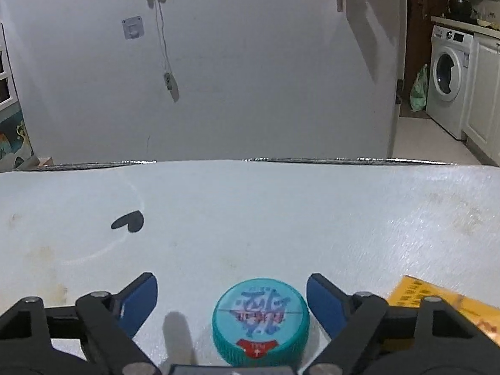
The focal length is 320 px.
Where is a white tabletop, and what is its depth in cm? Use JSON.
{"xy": [275, 218], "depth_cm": 22.9}
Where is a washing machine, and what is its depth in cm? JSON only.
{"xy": [447, 78], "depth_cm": 189.2}
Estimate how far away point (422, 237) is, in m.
0.20
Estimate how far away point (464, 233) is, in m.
0.19
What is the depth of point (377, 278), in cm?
17.5
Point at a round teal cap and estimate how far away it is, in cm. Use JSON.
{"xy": [261, 320], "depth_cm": 14.2}
